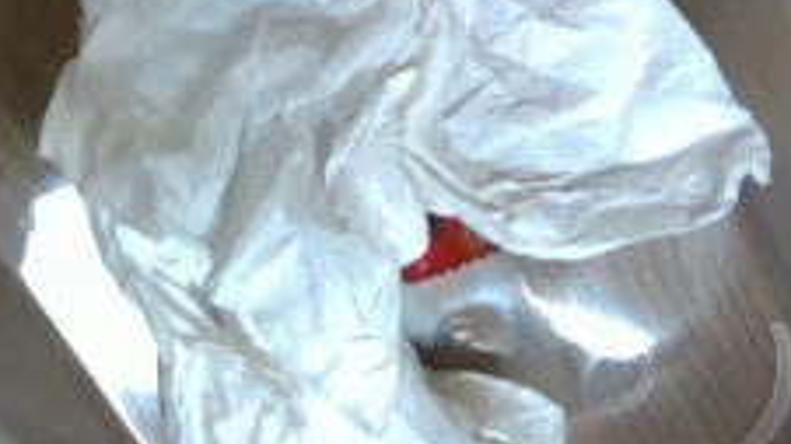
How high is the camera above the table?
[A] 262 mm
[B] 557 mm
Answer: [A]
